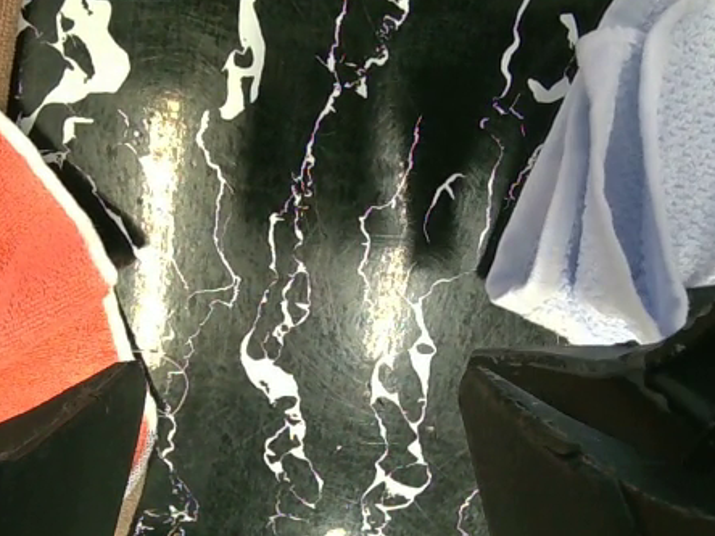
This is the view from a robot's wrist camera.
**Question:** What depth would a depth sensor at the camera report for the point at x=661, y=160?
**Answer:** 8.4 in

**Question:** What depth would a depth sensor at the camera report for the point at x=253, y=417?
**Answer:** 10.3 in

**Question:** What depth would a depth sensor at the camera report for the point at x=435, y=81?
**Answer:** 8.9 in

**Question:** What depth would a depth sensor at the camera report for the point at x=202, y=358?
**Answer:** 9.8 in

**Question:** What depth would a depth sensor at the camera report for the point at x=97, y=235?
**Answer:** 9.1 in

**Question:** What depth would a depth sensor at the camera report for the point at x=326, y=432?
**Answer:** 10.4 in

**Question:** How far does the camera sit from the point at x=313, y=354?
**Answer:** 10.0 in

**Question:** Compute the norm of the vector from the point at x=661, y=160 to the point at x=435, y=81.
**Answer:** 3.1 in

